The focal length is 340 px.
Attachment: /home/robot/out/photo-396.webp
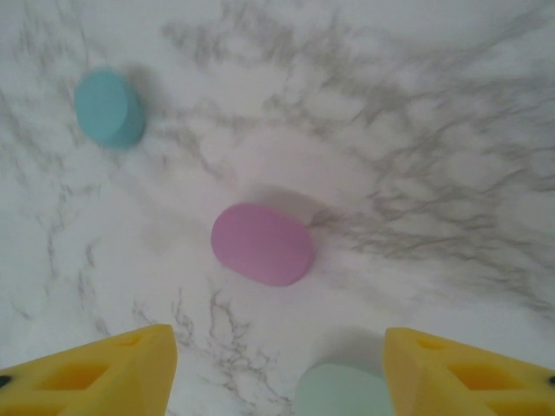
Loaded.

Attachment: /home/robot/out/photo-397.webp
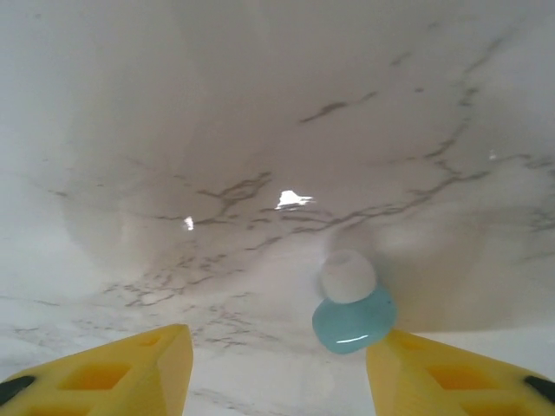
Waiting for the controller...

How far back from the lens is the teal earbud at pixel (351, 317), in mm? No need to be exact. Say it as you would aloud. Eighty-five millimetres
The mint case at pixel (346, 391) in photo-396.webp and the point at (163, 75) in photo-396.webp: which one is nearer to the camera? The mint case at pixel (346, 391) in photo-396.webp
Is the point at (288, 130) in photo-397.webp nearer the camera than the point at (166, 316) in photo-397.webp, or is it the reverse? The point at (288, 130) in photo-397.webp
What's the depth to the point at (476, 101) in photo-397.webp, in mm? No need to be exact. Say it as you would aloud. Fifty-eight millimetres
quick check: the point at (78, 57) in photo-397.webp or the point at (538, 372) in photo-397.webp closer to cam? The point at (78, 57) in photo-397.webp
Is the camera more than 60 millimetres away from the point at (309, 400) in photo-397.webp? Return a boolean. True
